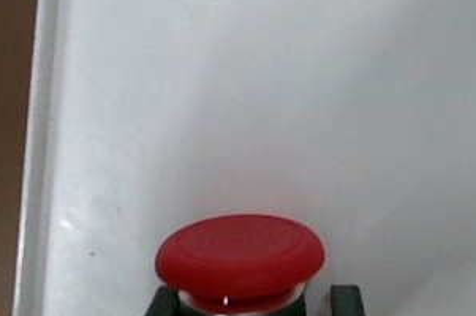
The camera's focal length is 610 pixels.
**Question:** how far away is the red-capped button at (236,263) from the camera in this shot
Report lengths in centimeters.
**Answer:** 14 centimeters

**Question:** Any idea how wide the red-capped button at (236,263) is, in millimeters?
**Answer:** 39 millimeters

